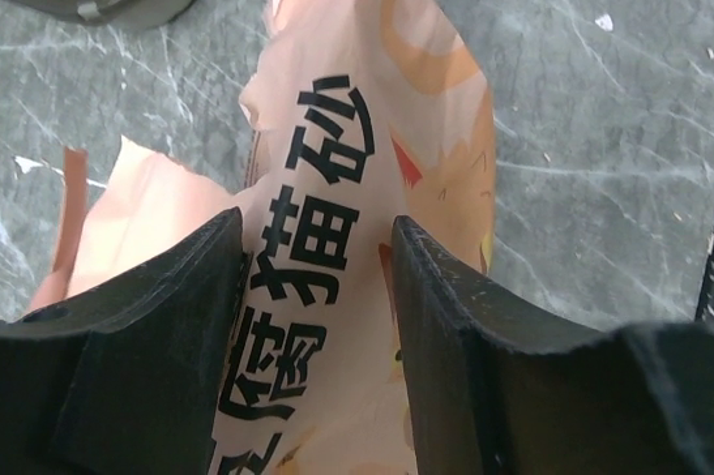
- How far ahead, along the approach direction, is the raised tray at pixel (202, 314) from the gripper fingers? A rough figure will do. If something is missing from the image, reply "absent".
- absent
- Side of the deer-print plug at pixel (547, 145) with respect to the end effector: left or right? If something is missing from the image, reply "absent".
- absent
